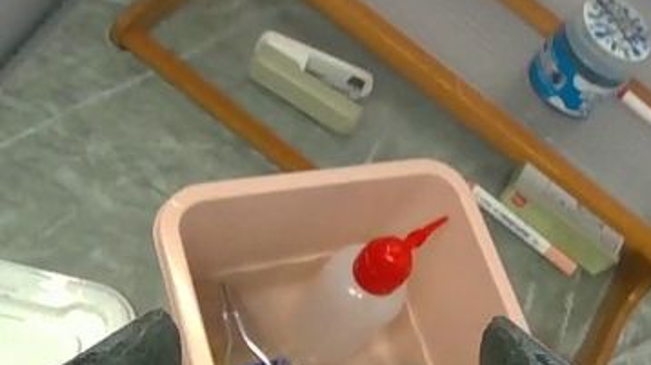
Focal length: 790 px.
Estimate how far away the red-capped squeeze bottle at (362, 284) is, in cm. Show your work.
Physical size ≈ 5.8 cm
Endpoints: (333, 255), (395, 316)
Apparent size = √((395 - 333)² + (316 - 255)²) = 87 px
Distance from the camera = focal length · physical size / apparent size = 790 · 5.8 / 87 = 52.7 cm
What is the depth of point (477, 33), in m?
0.631
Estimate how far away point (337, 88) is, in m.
0.680
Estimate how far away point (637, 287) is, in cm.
67.8
